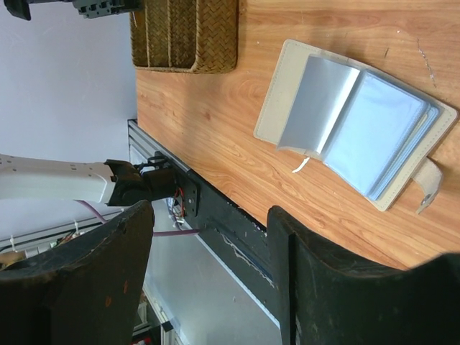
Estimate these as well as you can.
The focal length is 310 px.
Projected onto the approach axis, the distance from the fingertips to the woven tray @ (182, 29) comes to 365 mm.
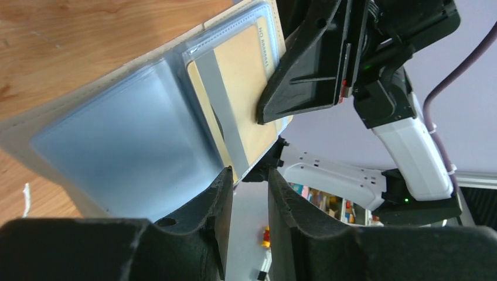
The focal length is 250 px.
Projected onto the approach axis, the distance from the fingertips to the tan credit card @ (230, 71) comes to 36 mm.
